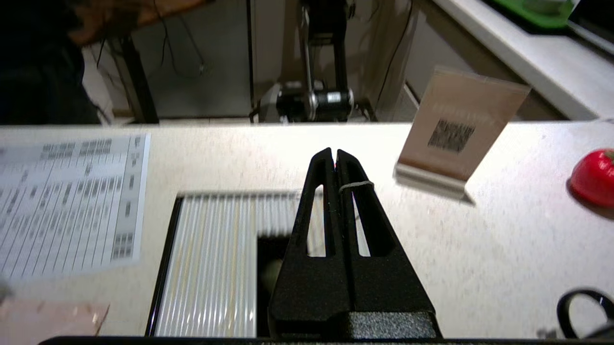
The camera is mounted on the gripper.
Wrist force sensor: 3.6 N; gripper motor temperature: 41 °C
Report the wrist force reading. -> 3.6 N
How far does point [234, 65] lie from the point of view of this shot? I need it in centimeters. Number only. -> 160.1
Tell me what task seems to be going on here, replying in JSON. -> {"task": "unclear; the gripper is held over a counter near a ridged panel with a dark opening", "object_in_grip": null}
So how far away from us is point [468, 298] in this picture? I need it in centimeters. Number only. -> 33.3
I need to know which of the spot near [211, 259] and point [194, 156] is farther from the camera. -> point [194, 156]
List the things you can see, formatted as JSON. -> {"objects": ["black gripper", "white countertop", "ridged light-coloured panel with a dark opening", "printed sheet of paper", "brown card with a QR code", "red round object", "black looped object", "robot arm in the background"]}
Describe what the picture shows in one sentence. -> A black two-fingered gripper reaches over a light countertop with a ridged panel, a printed sheet, a standing card with a QR code and a red round object, while dark equipment stands in the background.
